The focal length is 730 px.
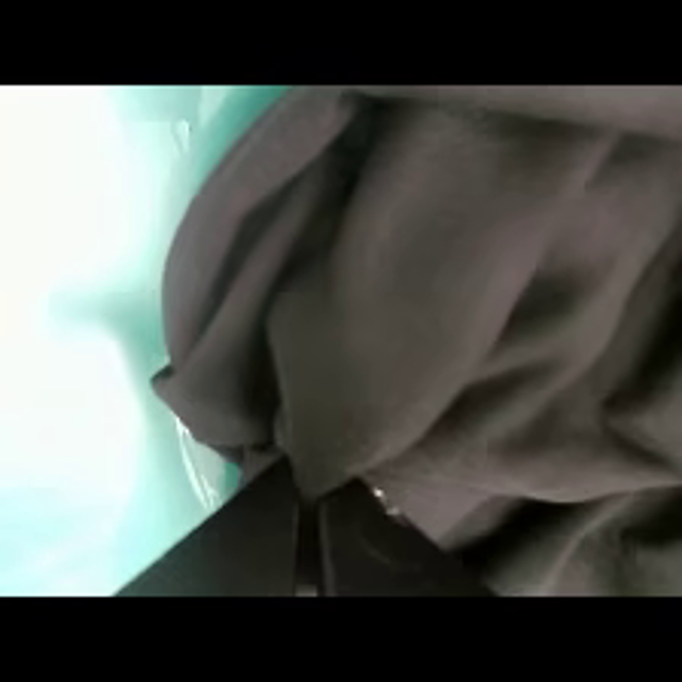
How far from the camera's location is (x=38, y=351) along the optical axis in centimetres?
20.4
